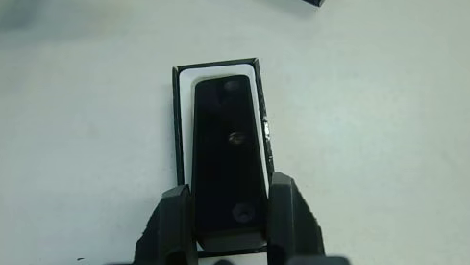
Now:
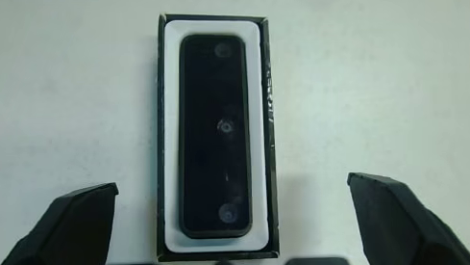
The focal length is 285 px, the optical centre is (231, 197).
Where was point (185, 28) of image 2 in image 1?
[195, 75]
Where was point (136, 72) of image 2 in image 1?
[157, 113]
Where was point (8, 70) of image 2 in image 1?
[59, 123]
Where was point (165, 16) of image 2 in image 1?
[177, 68]
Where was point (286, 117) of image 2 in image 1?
[285, 133]
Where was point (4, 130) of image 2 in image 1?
[59, 169]
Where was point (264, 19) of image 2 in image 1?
[255, 59]
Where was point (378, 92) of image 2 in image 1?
[364, 104]
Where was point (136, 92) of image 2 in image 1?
[158, 129]
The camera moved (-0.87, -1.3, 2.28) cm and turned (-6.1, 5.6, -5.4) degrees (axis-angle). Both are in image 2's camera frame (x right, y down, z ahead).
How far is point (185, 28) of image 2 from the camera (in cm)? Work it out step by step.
Same point in image 1: (195, 75)
Lens distortion: small
With the camera's turn undone = (195, 75) rotated by (6.1, -5.6, 5.4) degrees = (178, 30)
Disparity in x = 178 − 185 = -7 px, too small to triangulate
Depth ≈ 12.6 cm
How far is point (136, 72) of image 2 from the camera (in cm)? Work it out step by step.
Same point in image 1: (157, 113)
Lens distortion: small
With the camera's turn undone = (157, 113) rotated by (6.1, -5.6, 5.4) degrees = (133, 67)
Disparity in y = 67 − 72 = -5 px, too small to triangulate
Depth ≈ 14.4 cm
